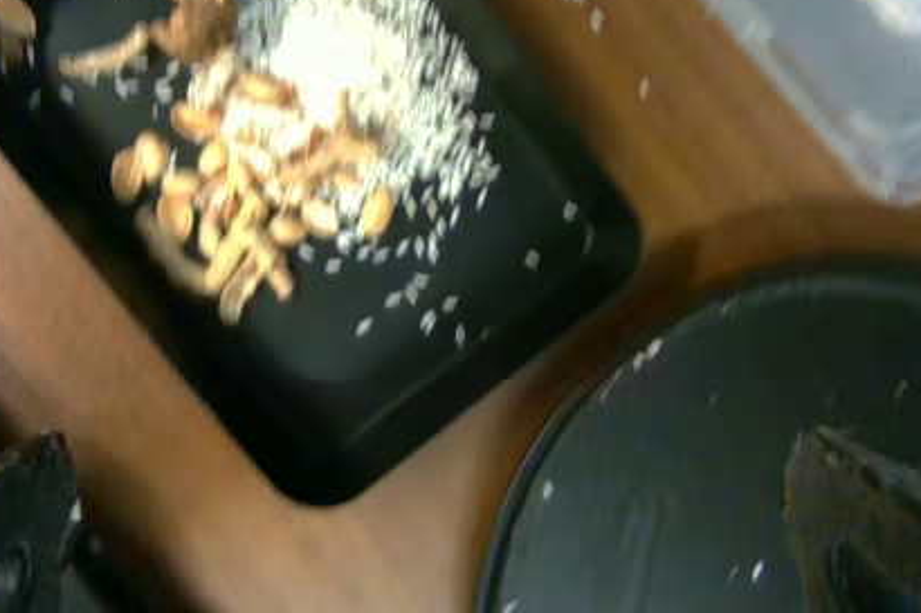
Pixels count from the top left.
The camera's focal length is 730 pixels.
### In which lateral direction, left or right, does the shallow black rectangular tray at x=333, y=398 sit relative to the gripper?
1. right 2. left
2.

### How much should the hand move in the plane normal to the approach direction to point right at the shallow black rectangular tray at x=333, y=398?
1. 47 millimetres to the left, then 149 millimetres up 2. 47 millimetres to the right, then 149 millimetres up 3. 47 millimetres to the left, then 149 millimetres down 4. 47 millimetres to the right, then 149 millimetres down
3.

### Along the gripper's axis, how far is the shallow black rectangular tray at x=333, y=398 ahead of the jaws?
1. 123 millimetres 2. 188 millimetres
2.

